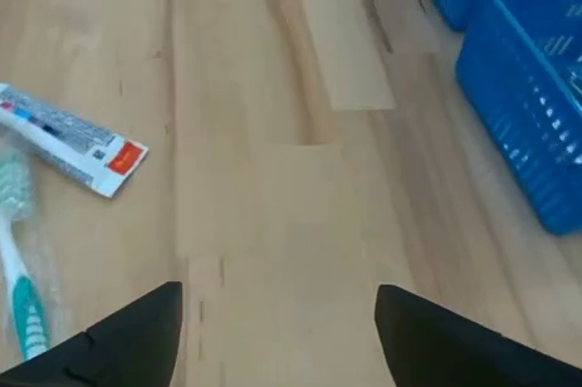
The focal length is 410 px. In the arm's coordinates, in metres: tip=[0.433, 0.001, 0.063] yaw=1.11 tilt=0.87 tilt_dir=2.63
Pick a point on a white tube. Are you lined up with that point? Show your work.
White tube: at (86, 151)
Spot straight below the gripper: (261, 359)
Gap right in the image ≈ -0.089 m
Gap up in the image ≈ 0.098 m
Image right, in the arm's axes = (cos(yaw), sin(yaw)) = (cos(1.11), sin(1.11)) = (0.445, 0.896)
Image up, in the arm's axes = (-sin(yaw), cos(yaw)) = (-0.896, 0.445)
Move = gap right × image right + gap up × image up = -0.089 × (0.445, 0.896) + 0.098 × (-0.896, 0.445) = (-0.127, -0.036) m
Goal = tip + move = (0.433, 0.001) + (-0.127, -0.036) = (0.306, -0.035) m
Length of the move = √((-0.127)² + (-0.036)²) = 0.132 m
Lined up (within 0.02 m)? 0.132 ≥ 0.02, so no
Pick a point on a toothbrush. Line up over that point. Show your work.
Toothbrush: at (3, 176)
Spot straight below the gripper: (261, 359)
Gap right in the image ≈ -0.127 m
Gap up in the image ≈ 0.083 m
Image right, in the arm's axes = (cos(yaw), sin(yaw)) = (cos(1.11), sin(1.11)) = (0.445, 0.896)
Image up, in the arm's axes = (-sin(yaw), cos(yaw)) = (-0.896, 0.445)
Move = gap right × image right + gap up × image up = -0.127 × (0.445, 0.896) + 0.083 × (-0.896, 0.445) = (-0.131, -0.077) m
Goal = tip + move = (0.433, 0.001) + (-0.131, -0.077) = (0.302, -0.076) m
Length of the move = √((-0.131)² + (-0.077)²) = 0.152 m
Already lined up (within 0.02 m)? 0.152 ≥ 0.02, so no
